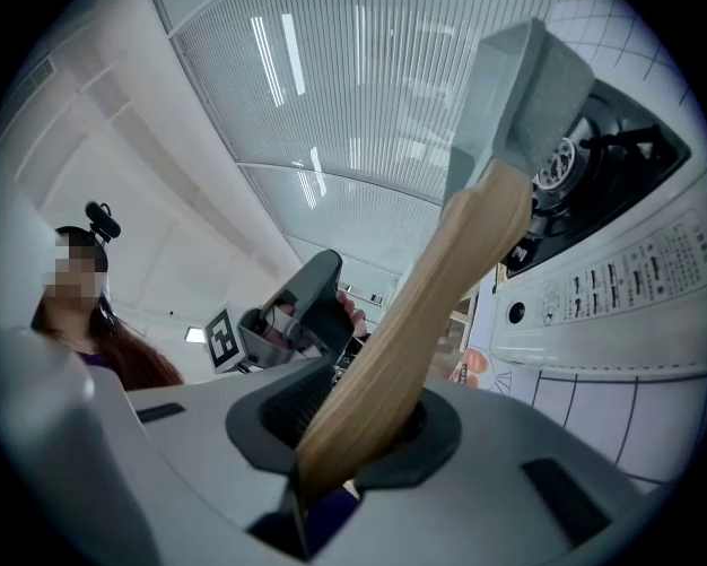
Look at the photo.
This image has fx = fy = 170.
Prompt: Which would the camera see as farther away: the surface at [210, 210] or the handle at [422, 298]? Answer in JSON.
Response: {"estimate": "surface at [210, 210]"}

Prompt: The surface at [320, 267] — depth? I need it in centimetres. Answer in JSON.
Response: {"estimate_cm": 18.3}

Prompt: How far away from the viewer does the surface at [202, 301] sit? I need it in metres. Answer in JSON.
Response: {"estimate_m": 2.152}

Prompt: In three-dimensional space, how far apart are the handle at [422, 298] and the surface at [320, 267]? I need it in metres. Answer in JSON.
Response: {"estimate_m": 0.139}

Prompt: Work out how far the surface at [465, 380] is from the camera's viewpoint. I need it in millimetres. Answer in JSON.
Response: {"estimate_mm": 269}

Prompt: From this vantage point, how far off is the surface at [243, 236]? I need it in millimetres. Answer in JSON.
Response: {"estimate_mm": 2569}

